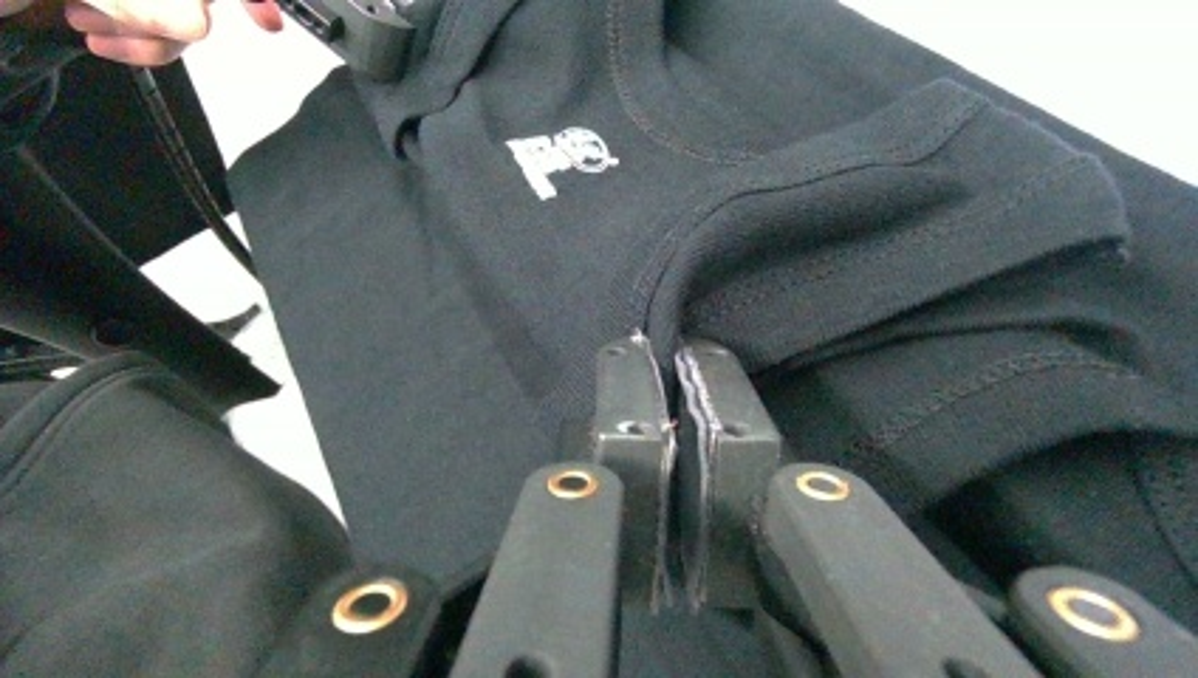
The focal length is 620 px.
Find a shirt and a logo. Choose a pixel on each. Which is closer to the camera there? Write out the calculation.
Shirt: pixel (849, 170), depth ~ 10.9 cm
Logo: pixel (558, 156), depth ~ 17.4 cm
Comparison: 10.9 < 17.4
Answer: shirt
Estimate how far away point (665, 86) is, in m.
0.179
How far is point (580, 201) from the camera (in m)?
0.166
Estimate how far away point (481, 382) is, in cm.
17.9
